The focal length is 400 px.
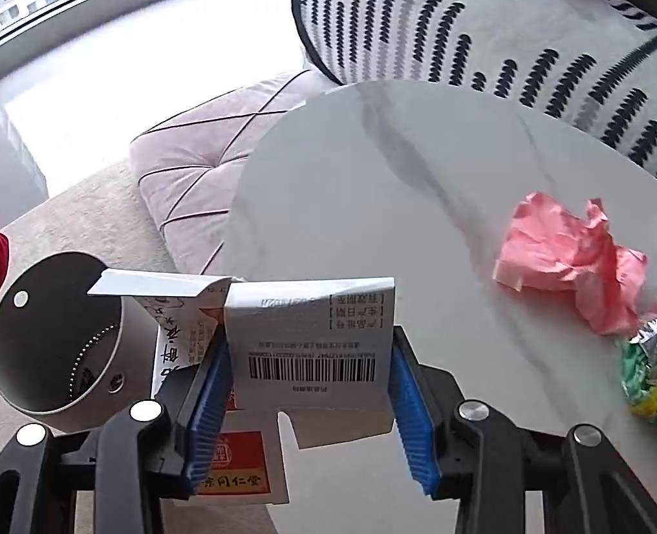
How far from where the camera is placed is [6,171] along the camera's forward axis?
0.995 m

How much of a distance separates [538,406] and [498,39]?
21.29 inches

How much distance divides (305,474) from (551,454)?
178mm

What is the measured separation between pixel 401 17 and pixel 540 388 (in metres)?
0.673

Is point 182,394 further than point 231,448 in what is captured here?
No

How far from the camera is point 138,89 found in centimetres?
119.1

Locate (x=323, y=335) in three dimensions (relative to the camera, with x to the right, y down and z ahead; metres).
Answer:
(-0.001, 0.019, 0.108)

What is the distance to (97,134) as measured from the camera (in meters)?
1.056

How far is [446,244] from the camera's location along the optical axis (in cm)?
30.1

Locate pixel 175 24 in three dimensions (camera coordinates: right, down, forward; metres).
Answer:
(-0.714, -1.131, 1.519)

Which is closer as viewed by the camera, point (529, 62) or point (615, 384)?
point (615, 384)

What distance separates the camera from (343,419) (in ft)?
0.438

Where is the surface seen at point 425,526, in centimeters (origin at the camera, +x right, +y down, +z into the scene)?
(5.8, 15.4, 19.4)

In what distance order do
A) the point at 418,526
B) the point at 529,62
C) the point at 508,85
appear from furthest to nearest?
the point at 508,85 > the point at 529,62 > the point at 418,526

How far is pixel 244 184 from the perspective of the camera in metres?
0.341

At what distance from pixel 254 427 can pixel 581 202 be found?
0.351m

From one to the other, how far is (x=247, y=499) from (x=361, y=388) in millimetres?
58

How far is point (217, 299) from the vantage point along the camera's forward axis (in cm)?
10.8

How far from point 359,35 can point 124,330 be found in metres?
0.729

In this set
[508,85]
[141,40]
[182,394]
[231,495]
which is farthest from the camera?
[141,40]

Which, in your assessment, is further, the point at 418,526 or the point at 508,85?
the point at 508,85

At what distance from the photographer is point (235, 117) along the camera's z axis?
86.4 cm

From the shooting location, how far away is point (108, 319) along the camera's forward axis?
23.60 inches
